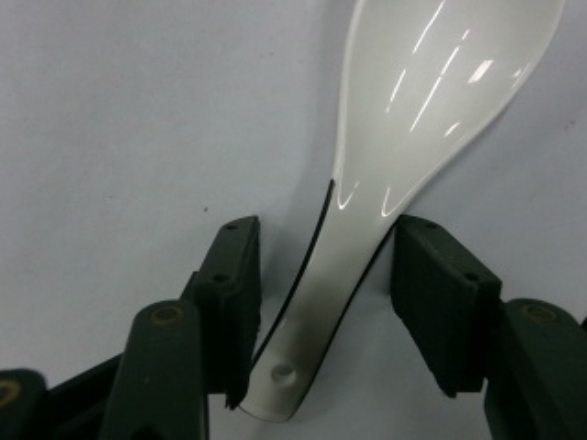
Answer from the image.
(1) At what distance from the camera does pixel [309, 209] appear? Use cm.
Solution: 10.7
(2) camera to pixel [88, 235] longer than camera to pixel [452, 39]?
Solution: Yes
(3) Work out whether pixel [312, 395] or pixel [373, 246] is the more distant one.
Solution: pixel [312, 395]
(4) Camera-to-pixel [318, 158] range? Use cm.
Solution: 10.5
